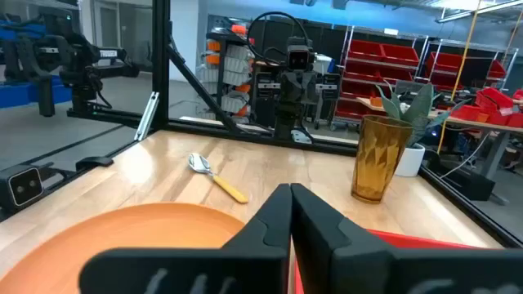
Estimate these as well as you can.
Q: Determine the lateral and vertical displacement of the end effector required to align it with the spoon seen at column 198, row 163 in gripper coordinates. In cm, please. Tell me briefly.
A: It's 14.0 cm left and 16.2 cm down.
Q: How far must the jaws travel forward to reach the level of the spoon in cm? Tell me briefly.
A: 39.0 cm along the approach axis.
